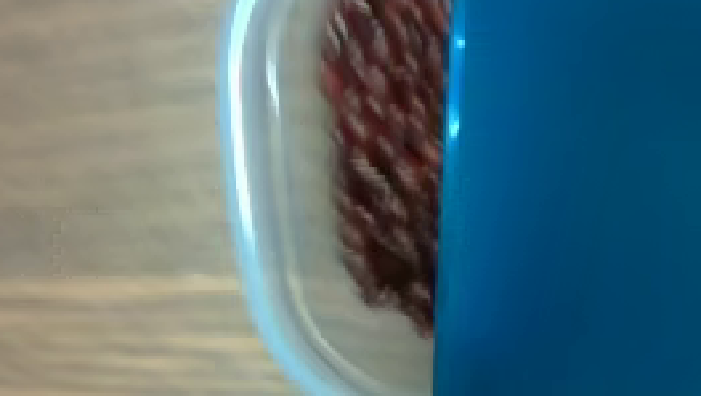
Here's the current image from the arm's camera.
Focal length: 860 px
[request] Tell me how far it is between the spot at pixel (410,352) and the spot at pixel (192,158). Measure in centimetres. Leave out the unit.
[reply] 8.6
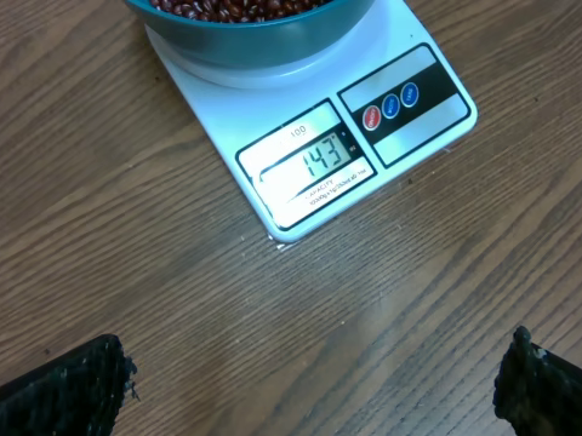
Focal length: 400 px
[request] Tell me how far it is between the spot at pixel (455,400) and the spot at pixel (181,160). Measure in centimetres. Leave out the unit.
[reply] 22.3
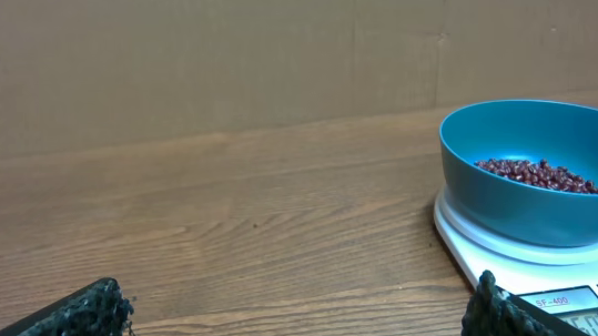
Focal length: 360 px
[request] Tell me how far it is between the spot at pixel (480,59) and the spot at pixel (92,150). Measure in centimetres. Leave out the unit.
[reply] 66.7
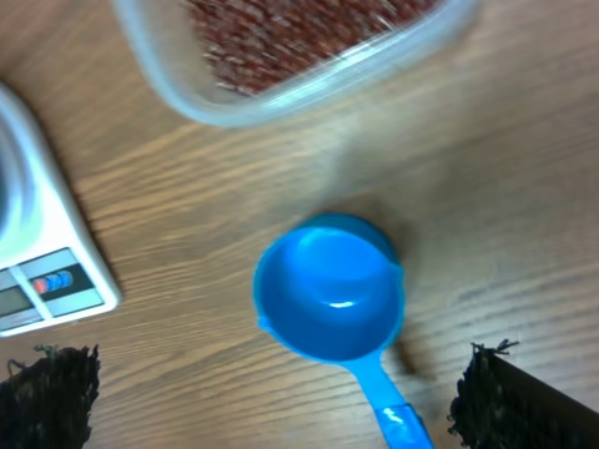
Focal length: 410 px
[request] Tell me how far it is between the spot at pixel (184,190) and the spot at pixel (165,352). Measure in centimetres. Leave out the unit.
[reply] 14.6
